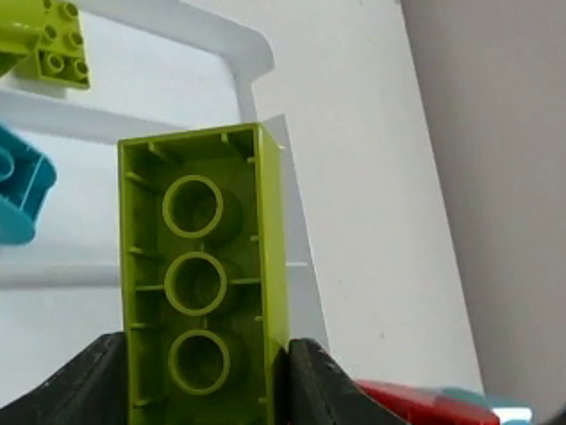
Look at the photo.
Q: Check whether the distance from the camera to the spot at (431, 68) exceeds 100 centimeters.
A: No
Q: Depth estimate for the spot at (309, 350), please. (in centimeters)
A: 13.3 centimeters.
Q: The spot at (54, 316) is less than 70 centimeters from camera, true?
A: Yes
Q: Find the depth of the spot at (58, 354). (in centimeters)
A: 32.6 centimeters or so.
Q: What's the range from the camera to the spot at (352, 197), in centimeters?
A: The depth is 59.4 centimeters.
